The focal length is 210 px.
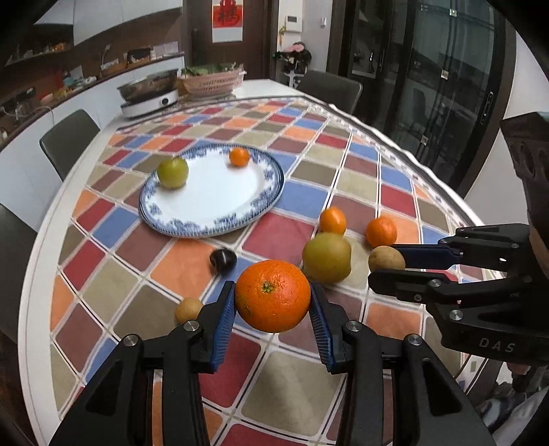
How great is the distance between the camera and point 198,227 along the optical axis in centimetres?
23.4

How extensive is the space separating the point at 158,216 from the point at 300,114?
490 millimetres

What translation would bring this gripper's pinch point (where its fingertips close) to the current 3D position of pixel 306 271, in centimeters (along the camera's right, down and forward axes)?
(3.3, 0.0, 6.2)

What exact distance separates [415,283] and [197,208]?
0.253 m

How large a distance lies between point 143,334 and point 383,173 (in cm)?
44.3

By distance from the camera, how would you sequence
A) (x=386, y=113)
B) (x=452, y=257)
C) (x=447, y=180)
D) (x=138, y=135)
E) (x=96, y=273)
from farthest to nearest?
(x=386, y=113) → (x=447, y=180) → (x=138, y=135) → (x=96, y=273) → (x=452, y=257)

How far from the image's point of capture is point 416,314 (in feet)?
0.584

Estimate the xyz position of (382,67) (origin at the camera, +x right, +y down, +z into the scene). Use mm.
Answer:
(835, -1260, 1063)

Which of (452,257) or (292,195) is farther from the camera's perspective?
(292,195)

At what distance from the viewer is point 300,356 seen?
0.519 ft

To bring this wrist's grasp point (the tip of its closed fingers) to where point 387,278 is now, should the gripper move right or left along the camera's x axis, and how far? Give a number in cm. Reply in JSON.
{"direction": "right", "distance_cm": 7.2}

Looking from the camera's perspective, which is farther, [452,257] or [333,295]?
[333,295]

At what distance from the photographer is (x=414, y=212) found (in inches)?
11.22

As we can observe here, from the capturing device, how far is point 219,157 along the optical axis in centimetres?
34.6

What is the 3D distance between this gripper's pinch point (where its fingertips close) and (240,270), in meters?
0.088

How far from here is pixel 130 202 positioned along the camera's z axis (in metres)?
0.277

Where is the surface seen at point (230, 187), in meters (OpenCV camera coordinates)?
(-0.061, -0.066, 0.296)

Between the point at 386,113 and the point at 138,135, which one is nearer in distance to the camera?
the point at 138,135

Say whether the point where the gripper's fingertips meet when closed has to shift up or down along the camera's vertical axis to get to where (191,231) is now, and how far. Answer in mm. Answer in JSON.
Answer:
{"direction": "up", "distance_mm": 37}

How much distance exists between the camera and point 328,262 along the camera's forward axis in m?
0.177

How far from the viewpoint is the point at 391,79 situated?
104.9 cm

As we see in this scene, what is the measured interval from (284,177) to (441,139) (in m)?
1.295

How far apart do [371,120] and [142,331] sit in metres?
1.901

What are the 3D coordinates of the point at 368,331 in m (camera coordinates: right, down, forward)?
(0.039, 0.040, 0.072)

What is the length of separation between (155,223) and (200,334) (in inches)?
8.08

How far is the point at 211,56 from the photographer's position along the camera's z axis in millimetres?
1581

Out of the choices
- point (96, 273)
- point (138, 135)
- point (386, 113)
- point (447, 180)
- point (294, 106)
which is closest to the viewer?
point (96, 273)
